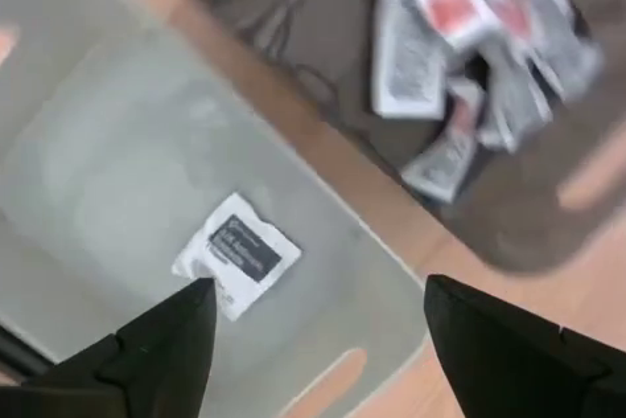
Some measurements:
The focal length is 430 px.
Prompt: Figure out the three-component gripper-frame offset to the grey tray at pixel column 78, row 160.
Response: Travel 11.2 centimeters left, 0.8 centimeters up and 11.6 centimeters forward.

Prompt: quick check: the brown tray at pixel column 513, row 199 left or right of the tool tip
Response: It's right for the brown tray at pixel column 513, row 199.

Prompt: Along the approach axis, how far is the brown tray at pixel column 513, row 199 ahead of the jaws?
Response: The brown tray at pixel column 513, row 199: 12.6 centimeters.

